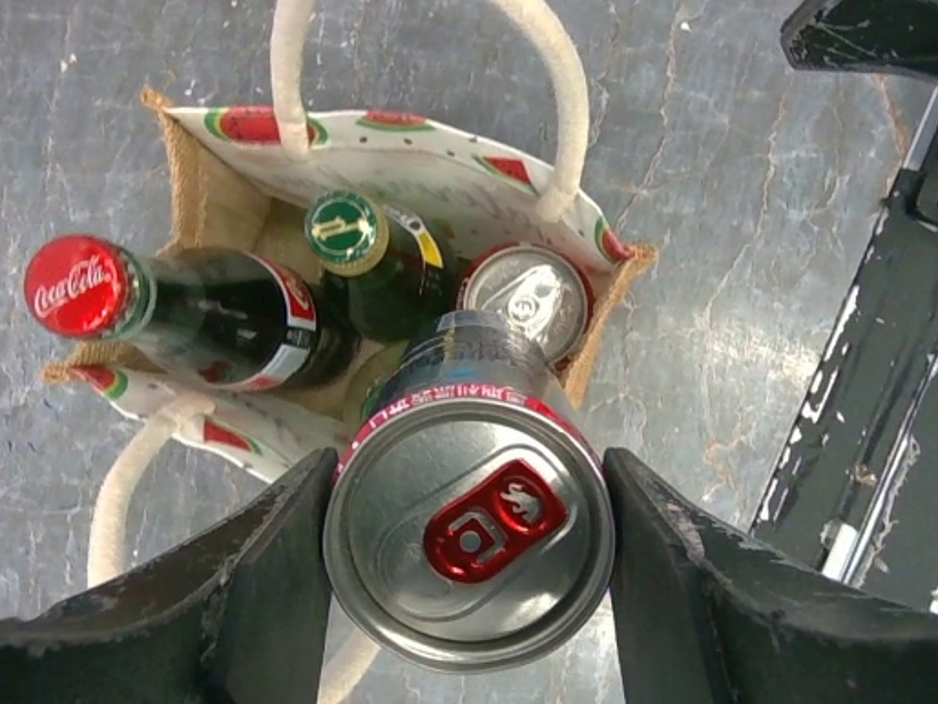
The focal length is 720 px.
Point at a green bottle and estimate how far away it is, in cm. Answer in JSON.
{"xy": [343, 232], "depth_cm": 23.7}
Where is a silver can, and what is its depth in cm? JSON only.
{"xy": [526, 301], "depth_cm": 30.6}
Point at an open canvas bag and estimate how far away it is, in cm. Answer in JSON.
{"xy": [568, 205], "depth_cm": 27.7}
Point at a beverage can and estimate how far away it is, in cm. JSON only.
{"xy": [468, 524], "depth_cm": 12.5}
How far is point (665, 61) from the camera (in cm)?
42.5
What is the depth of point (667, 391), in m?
0.422
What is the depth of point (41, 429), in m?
0.426
